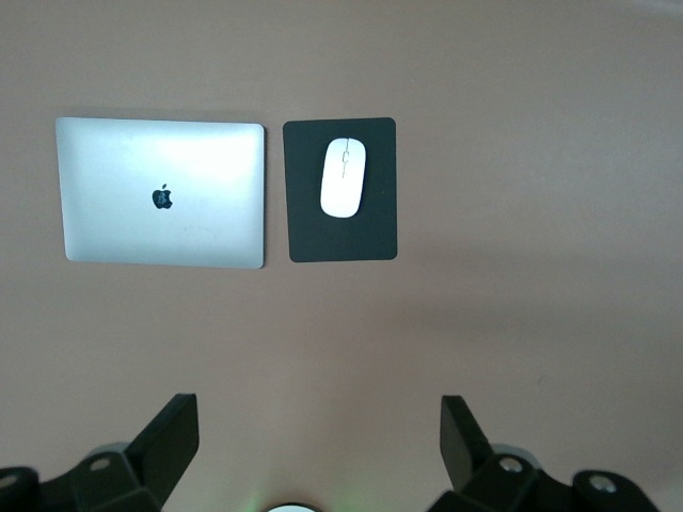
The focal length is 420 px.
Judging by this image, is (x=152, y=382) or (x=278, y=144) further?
(x=152, y=382)

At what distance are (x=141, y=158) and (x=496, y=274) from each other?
559 mm

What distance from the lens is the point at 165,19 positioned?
57.4 cm

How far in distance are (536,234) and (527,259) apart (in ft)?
0.134

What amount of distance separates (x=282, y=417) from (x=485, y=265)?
0.408 m

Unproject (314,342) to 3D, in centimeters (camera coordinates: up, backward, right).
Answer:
(-13.1, -65.6, -4.8)

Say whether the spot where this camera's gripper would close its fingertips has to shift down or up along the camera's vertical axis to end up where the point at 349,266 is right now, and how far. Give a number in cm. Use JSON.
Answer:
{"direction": "up", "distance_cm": 5.4}

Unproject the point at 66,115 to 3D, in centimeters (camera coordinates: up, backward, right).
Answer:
(21.1, -59.7, -40.5)

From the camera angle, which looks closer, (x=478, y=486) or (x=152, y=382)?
(x=478, y=486)

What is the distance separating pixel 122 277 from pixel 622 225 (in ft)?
2.532

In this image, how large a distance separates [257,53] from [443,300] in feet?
1.489

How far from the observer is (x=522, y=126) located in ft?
1.962

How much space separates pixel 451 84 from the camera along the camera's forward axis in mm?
588

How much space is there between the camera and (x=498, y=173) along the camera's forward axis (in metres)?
0.610

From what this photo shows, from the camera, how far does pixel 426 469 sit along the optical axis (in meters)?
0.694

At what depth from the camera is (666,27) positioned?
0.575m

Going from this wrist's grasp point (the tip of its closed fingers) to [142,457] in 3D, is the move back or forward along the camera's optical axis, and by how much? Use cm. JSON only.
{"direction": "back", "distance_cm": 5.0}

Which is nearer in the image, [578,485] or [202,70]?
[578,485]

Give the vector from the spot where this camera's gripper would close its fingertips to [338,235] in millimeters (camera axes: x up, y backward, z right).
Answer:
(101, -462, 1)

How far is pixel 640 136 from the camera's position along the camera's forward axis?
60.0cm

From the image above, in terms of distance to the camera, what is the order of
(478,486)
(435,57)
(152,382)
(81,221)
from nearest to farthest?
(478,486) → (435,57) → (81,221) → (152,382)

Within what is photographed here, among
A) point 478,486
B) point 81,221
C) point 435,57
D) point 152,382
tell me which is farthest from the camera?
point 152,382

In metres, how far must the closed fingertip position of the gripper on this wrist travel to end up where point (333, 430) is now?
0.563

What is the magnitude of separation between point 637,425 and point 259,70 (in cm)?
81.9

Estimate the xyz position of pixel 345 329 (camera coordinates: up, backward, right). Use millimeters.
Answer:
(-108, -652, 1)

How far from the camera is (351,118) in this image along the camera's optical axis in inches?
23.50

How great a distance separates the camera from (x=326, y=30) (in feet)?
1.892
